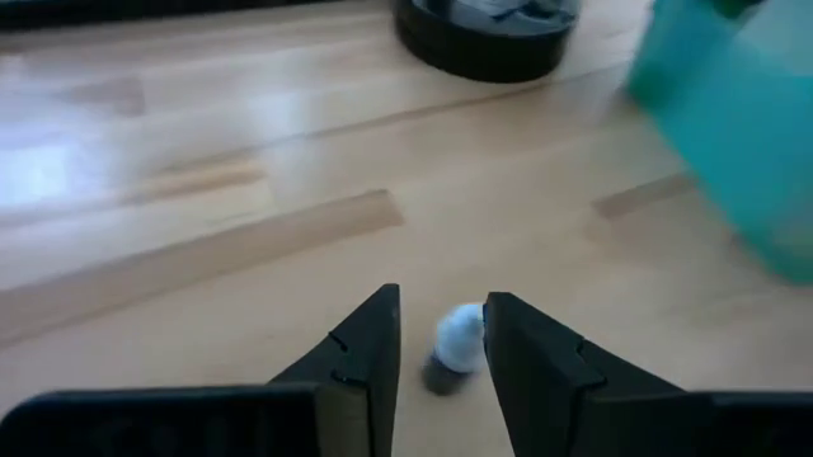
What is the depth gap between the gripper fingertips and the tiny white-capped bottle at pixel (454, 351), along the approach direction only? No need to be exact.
~2 centimetres
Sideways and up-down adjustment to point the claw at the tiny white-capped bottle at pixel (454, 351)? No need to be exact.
0 centimetres to the right, 3 centimetres down
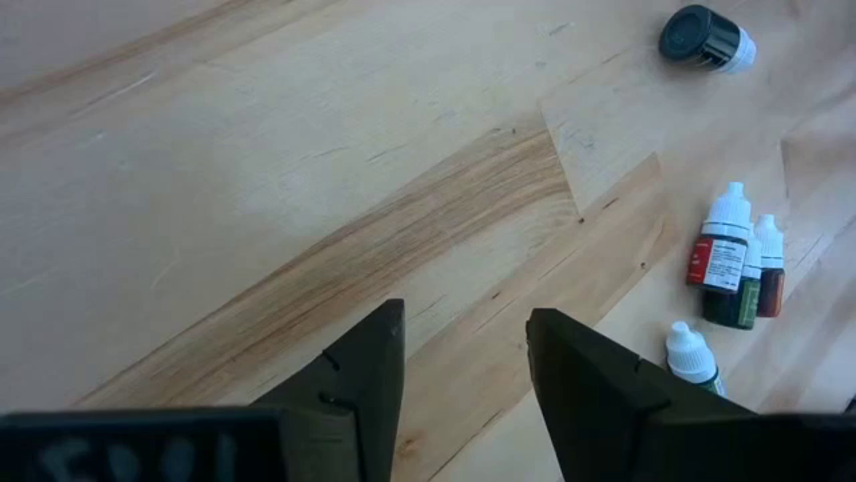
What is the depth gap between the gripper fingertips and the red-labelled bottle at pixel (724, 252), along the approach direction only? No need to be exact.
~7 centimetres
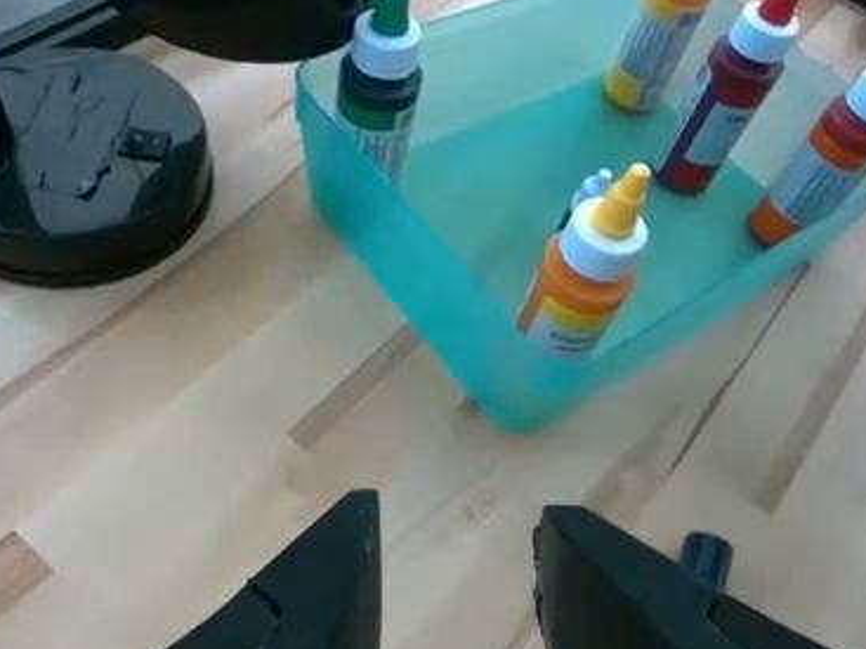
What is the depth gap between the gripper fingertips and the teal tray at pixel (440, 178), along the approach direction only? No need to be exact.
~31 centimetres
